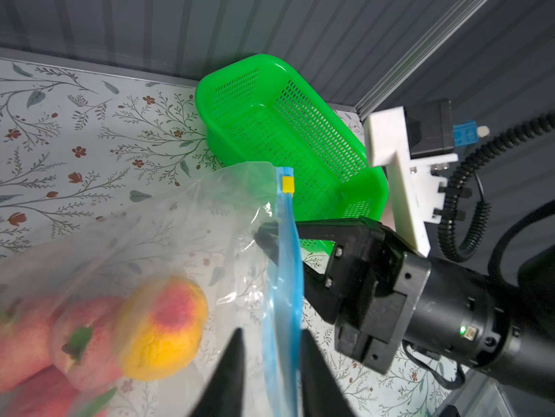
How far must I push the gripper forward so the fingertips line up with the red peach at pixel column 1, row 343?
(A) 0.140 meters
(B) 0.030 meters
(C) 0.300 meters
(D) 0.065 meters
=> (D) 0.065 meters
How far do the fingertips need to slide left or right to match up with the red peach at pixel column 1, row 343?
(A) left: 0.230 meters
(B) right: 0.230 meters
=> (A) left: 0.230 meters
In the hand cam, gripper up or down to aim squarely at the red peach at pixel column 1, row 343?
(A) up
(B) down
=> (B) down
